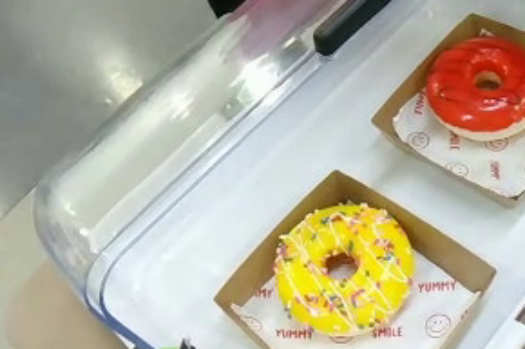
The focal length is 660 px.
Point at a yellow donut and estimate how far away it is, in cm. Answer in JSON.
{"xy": [341, 308], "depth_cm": 41.3}
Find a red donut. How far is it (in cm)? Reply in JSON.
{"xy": [486, 82], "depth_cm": 50.2}
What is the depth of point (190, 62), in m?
0.353
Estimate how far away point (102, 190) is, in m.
0.316
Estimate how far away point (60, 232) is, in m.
0.312
